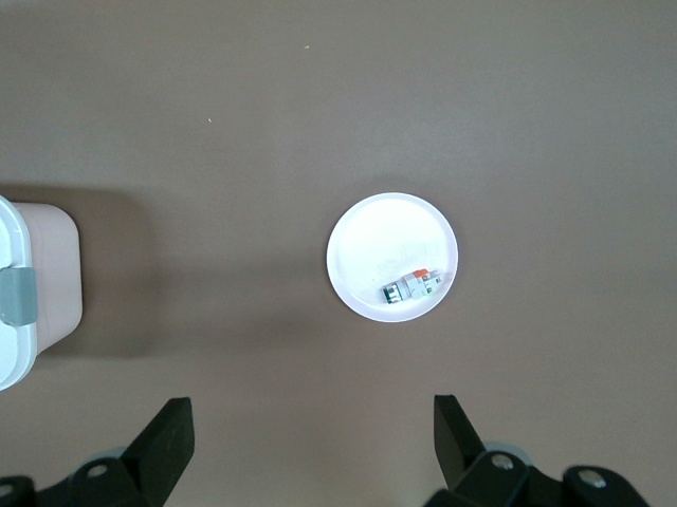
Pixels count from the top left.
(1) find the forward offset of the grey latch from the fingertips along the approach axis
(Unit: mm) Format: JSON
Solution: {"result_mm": 286}
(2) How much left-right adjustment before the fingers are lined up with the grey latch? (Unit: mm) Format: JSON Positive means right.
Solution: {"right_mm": -341}
